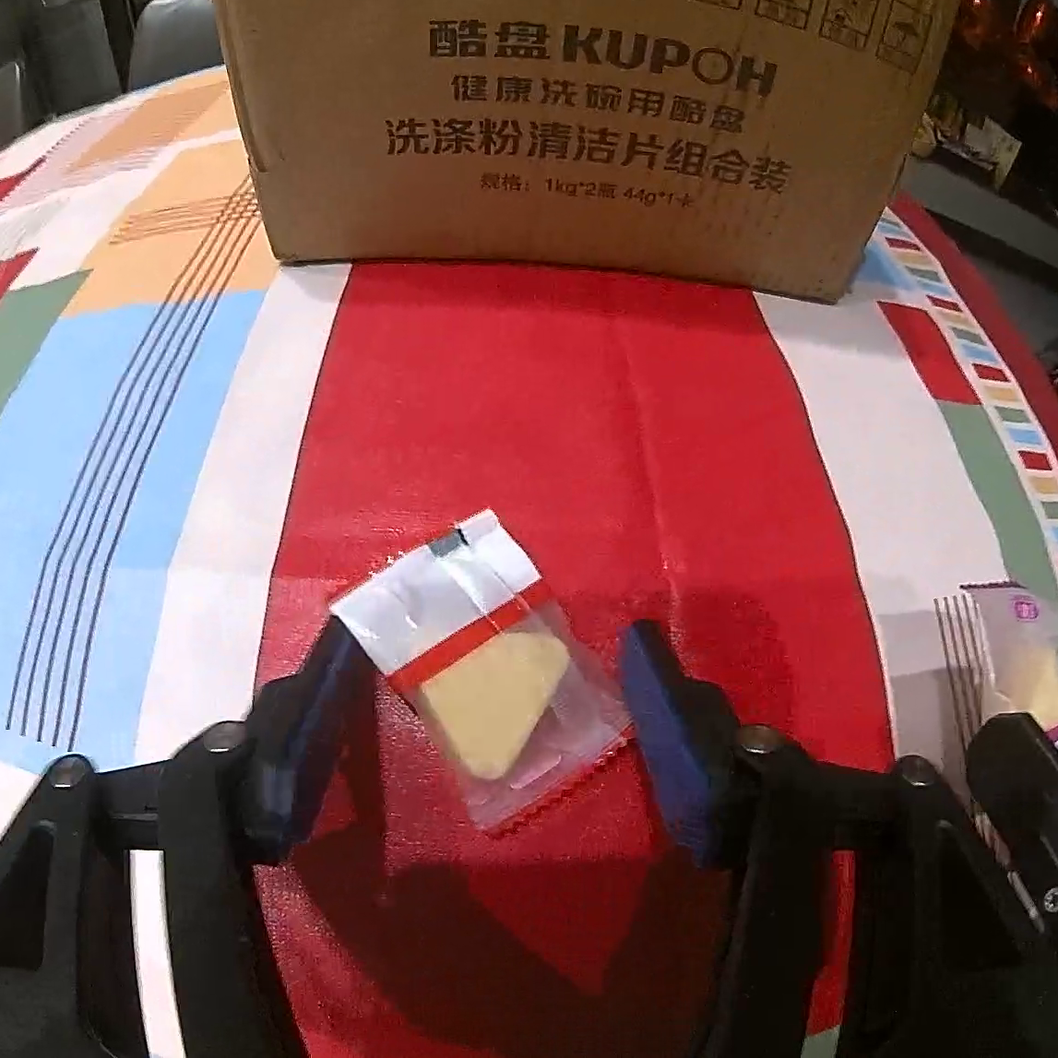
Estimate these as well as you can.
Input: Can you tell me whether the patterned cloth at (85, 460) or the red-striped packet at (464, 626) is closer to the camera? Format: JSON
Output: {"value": "red-striped packet"}
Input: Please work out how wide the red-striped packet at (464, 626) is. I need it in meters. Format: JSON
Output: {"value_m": 0.038}
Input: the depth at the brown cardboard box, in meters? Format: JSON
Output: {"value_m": 0.128}
